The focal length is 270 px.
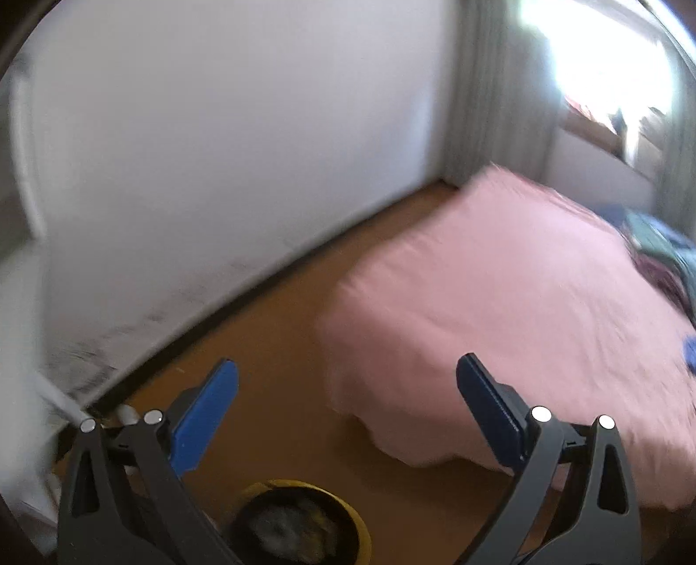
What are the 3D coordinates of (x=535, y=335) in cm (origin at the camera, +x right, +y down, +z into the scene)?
(37.5, 10.4, 44.0)

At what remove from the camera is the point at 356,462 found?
0.636 metres

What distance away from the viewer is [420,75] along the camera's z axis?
129.7cm

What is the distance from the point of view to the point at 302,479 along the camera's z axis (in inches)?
23.17

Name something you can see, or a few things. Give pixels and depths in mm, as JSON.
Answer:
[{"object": "pink-covered bed", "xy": [501, 313], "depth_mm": 485}, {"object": "brown wooden floor", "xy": [281, 370], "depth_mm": 877}]

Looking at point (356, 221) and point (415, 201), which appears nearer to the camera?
point (356, 221)

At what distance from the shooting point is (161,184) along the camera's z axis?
55.7cm

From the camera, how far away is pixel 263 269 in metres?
1.051

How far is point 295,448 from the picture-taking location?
2.168ft

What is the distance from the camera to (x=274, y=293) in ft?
3.869

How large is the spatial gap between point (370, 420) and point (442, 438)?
16.9 cm

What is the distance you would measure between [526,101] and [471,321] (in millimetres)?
2276

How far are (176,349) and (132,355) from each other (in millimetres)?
201

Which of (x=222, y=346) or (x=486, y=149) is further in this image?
(x=486, y=149)

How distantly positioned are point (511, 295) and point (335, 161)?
0.907 metres

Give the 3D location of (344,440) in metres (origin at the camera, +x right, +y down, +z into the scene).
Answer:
(-0.010, 0.458, 0.691)

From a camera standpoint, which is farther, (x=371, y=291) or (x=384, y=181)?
(x=384, y=181)

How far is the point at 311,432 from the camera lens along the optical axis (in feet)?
2.315
